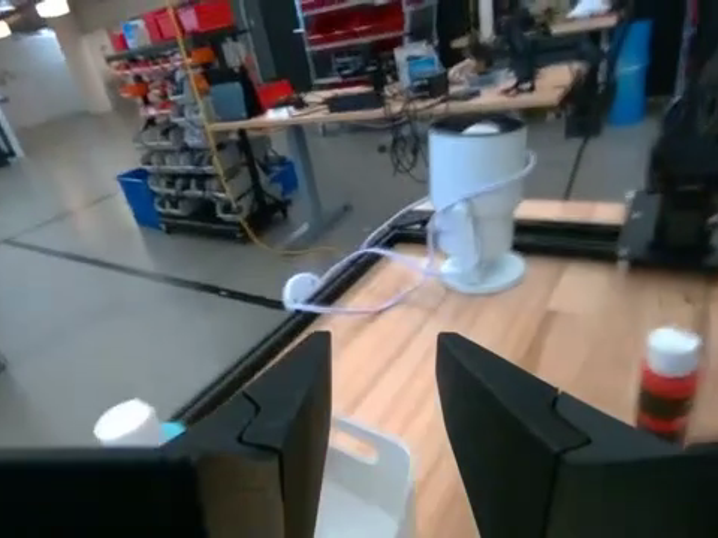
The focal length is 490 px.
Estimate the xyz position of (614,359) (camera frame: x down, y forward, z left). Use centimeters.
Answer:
(8.3, 44.7, -23.2)

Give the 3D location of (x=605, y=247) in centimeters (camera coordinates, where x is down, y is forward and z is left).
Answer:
(-2.6, 59.2, -29.6)

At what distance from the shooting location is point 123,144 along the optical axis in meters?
5.356

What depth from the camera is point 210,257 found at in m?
2.972

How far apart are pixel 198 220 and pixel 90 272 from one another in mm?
778

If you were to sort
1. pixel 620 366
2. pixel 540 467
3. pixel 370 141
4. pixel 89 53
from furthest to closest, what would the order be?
pixel 89 53
pixel 370 141
pixel 620 366
pixel 540 467

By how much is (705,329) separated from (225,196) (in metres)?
2.791

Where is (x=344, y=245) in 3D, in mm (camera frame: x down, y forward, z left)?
(-134, 2799, 86)

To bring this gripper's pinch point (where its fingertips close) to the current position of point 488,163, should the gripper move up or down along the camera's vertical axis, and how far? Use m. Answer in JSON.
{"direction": "up", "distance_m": 0.129}

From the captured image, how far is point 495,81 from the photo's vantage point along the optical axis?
201.3 centimetres

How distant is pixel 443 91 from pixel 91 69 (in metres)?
5.013

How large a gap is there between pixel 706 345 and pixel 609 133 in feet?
11.712

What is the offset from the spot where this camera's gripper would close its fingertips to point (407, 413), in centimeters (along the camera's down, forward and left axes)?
(10.9, 32.3, -3.7)

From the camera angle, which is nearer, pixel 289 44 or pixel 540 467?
pixel 540 467

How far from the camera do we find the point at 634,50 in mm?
3427

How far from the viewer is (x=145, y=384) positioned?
1952mm

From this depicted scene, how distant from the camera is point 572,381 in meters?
0.432

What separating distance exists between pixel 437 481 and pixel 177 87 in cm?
288.6

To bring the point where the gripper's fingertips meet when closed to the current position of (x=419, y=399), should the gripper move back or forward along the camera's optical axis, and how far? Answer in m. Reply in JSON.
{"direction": "forward", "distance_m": 0.335}

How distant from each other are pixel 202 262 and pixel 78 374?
3.382ft

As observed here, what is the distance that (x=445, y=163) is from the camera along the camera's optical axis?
528 millimetres

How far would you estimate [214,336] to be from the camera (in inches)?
86.01

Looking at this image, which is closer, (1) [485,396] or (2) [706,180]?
(1) [485,396]

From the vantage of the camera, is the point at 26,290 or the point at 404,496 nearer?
the point at 404,496

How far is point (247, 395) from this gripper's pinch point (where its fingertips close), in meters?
0.043

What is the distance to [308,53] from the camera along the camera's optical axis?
4915mm

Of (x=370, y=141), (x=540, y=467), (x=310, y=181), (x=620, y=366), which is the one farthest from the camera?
(x=370, y=141)
